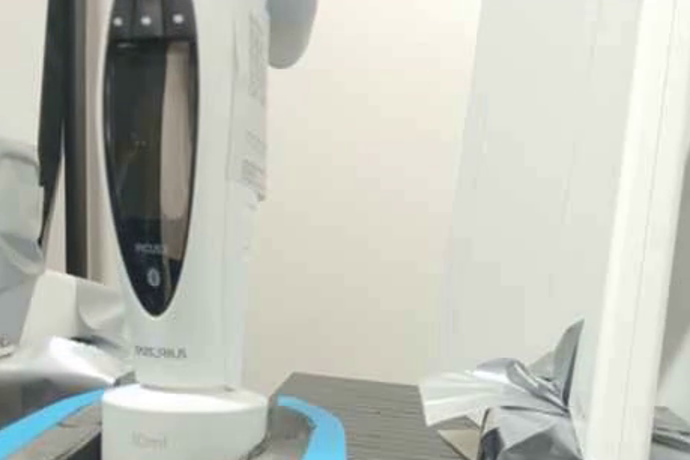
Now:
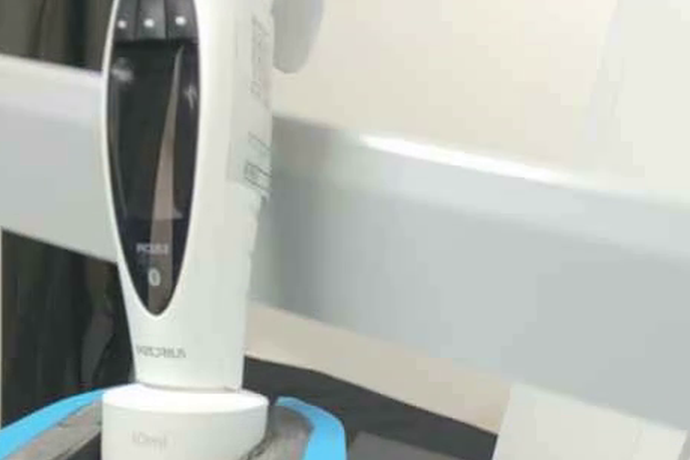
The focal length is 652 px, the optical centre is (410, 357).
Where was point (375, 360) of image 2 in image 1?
[276, 372]
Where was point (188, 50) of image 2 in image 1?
moved
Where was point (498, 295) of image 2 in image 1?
out of view
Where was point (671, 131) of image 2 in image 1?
out of view
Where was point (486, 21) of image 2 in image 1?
[357, 46]
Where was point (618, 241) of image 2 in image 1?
out of view
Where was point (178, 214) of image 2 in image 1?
moved
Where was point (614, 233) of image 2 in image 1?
out of view
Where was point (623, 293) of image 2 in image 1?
out of view
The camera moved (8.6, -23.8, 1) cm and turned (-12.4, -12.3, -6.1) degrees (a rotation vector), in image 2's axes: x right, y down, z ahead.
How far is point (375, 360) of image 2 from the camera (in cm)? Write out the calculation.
Match in image 1: (276, 372)
Lens distortion: small
Without the rotation = (276, 372) rotated by (12.4, 12.3, 6.1) degrees = (424, 223)
Disparity in y = 223 - 360 = -137 px
Pixels from centre = 223 - 357 = -134 px
Depth = (focal length * move down - pixels from centre * move ahead) / disparity = (652 * (-23.8) - (-134) * 1) / (-137) = (-15517.6 - (-134)) / (-137) = -15383.6 / (-137) = 112.3 cm
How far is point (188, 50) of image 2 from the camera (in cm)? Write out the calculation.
Match in image 1: it moved, so can't triangulate
Estimated depth ≈ 9.6 cm
